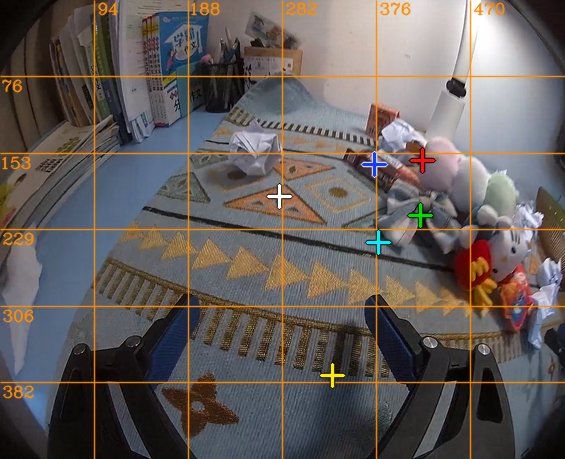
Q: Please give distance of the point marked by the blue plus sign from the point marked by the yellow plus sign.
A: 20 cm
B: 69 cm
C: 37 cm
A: A
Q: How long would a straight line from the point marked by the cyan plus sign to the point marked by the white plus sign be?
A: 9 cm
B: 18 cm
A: A
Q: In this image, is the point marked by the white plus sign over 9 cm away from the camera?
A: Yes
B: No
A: A
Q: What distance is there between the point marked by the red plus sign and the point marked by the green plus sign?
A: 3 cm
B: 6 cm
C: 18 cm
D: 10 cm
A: B
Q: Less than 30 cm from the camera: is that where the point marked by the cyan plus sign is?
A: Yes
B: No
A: A
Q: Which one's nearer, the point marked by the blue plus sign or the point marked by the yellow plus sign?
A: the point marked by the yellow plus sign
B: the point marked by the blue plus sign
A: A
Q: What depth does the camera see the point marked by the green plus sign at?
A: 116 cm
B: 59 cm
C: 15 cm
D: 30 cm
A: C
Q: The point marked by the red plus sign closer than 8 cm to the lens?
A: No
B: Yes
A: A
